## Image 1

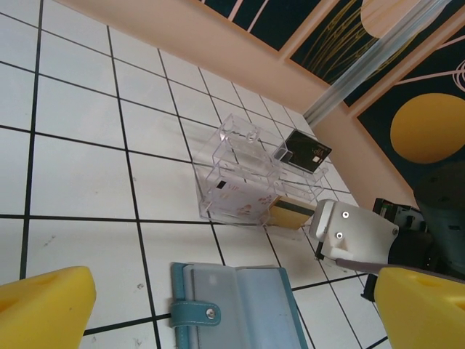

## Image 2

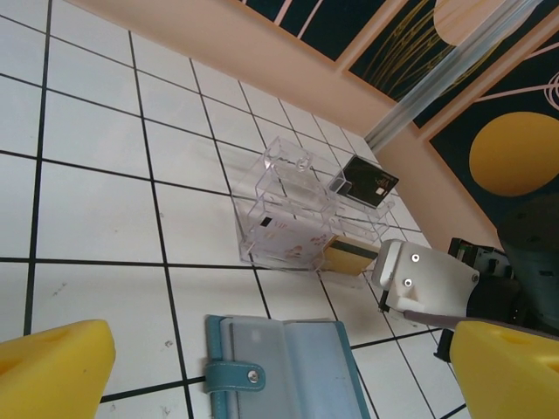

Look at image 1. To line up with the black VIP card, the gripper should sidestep right.
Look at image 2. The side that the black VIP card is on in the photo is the right.
